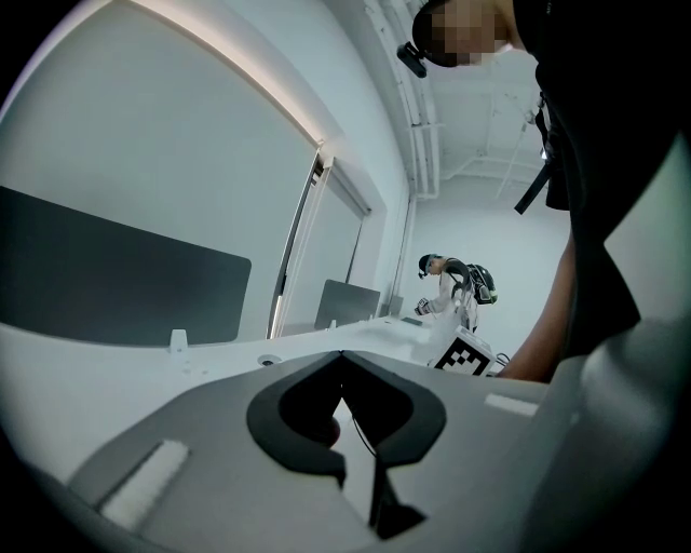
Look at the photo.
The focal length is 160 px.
Query: Is the distance from the camera to the surface at (299,308) smaller than the distance from the camera to the surface at (272,274)? (yes/no)
Result: No
Query: Which of the surface at (206,283) or the surface at (404,139) is the shorter distance from the camera? Tell me briefly.
Result: The closer one is the surface at (206,283).
Query: Tell me the distance from the viewpoint to the surface at (352,281). No need to be exact. Tell me briefly.
Result: 1486 mm from the camera.
Query: Tell me whether the surface at (273,265) is closer to the camera than the surface at (470,240). (yes/no)
Result: Yes
Query: Estimate, in the real 3D scene, the distance from the surface at (404,139) to the surface at (273,265). No need to be exact. Tell me briefly.
Result: About 1996 mm, straight-line.
Query: Find the distance between the surface at (470,240) and the surface at (299,308). No need to be exact. Tell me briefly.
Result: I get 2315 mm.
